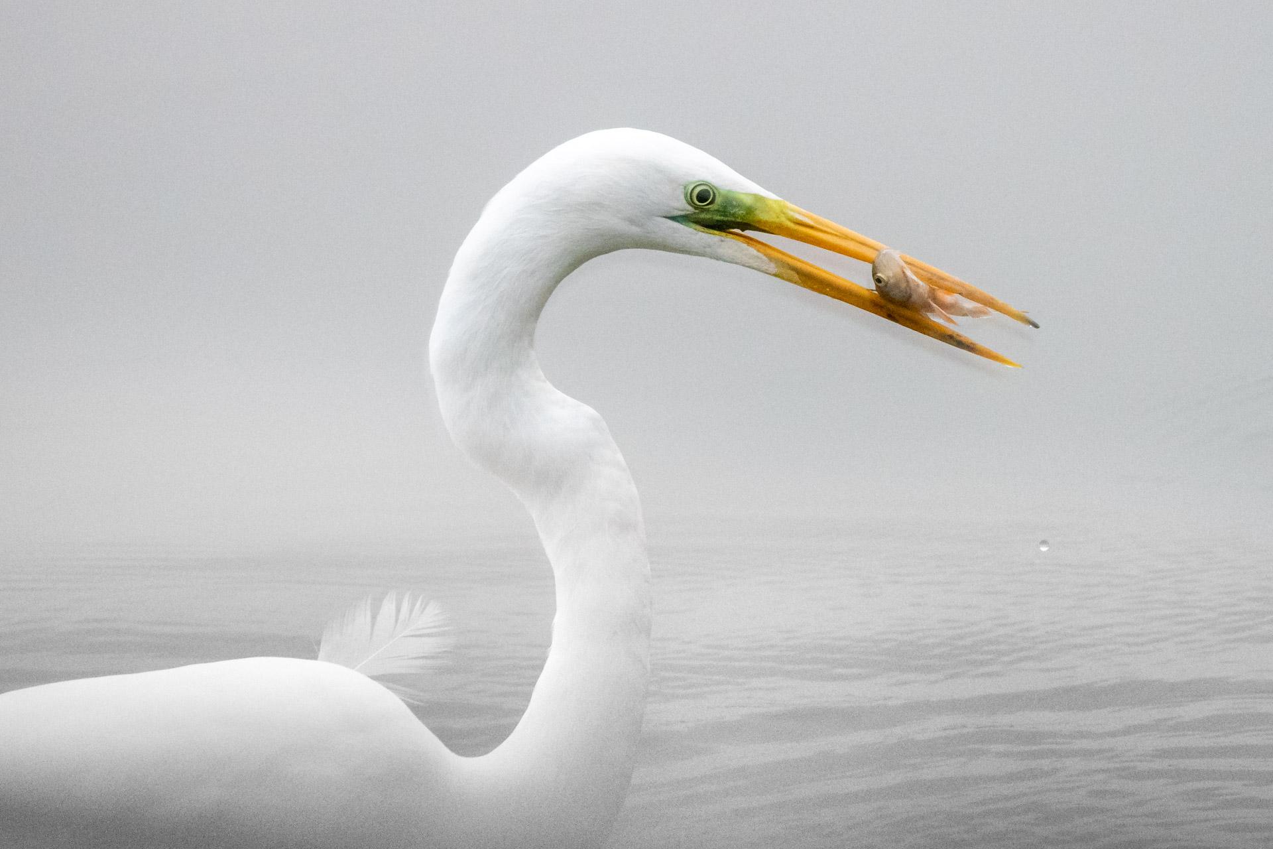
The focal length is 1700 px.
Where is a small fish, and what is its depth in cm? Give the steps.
Pixel: (918, 290)
Edges: (871, 266), (988, 314)
Apparent span = sqrt((988 - 871)**2 + (314 - 266)**2) = 126 px
True span ~ 4.7 cm
Depth = focal length * true span / apparent span = 1700 * 4.7 / 126 = 63.4 cm
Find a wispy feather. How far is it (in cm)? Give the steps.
Pixel: (388, 639)
Edges: (318, 644), (449, 635)
Apparent span = sqrt((449 - 318)**2 + (644 - 635)**2) = 131 px
True span ~ 5.6 cm
Depth = focal length * true span / apparent span = 1700 * 5.6 / 131 = 72.7 cm
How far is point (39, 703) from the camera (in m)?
0.590
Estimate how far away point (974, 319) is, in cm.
64.2
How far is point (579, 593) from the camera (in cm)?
60.5
